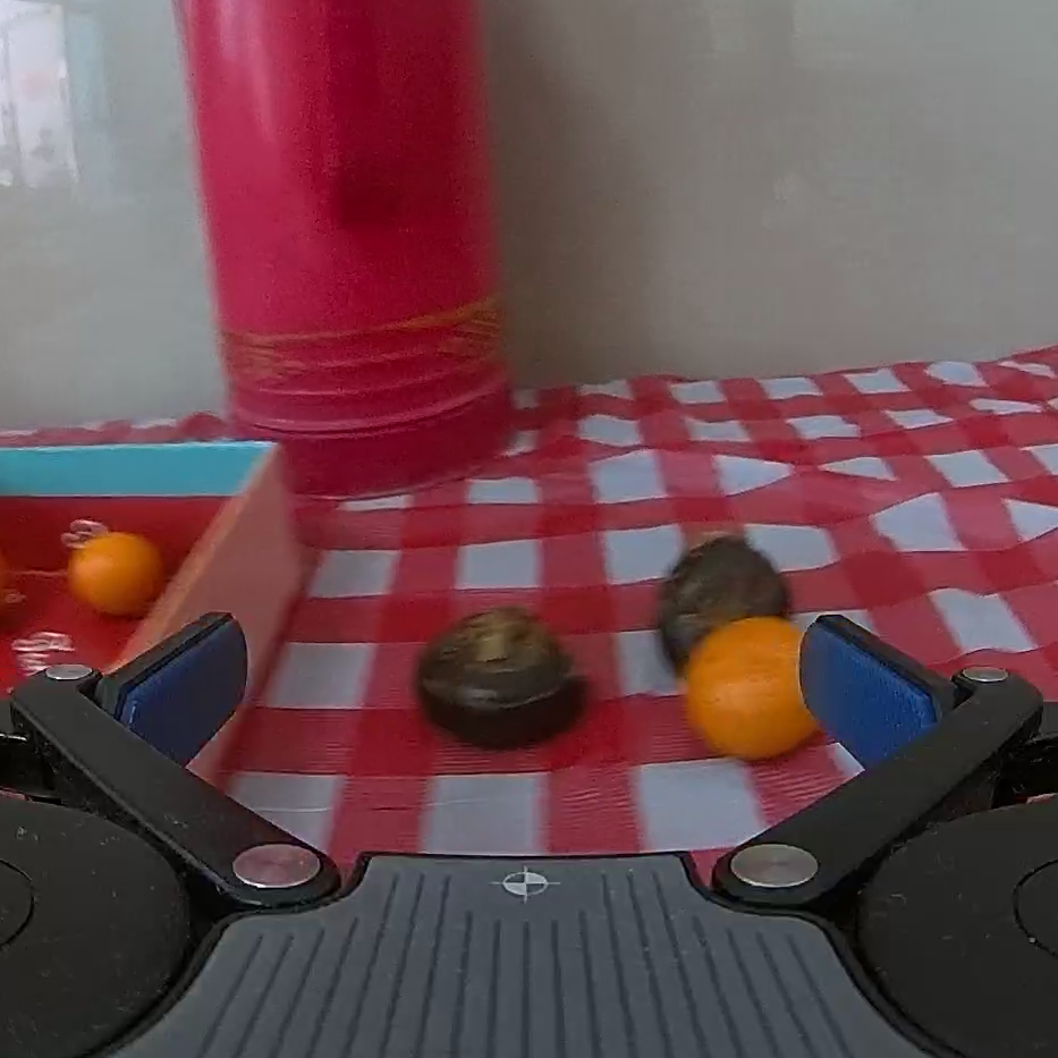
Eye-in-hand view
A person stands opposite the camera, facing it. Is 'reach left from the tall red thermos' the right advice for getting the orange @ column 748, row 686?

Yes.

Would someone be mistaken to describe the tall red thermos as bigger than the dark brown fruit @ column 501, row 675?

No.

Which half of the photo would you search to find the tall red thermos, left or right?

Left.

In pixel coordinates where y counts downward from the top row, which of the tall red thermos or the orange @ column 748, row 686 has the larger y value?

The orange.

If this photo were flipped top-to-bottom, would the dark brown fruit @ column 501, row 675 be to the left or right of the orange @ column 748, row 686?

Left.

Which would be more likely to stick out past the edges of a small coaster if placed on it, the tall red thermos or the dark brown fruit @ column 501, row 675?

The tall red thermos.

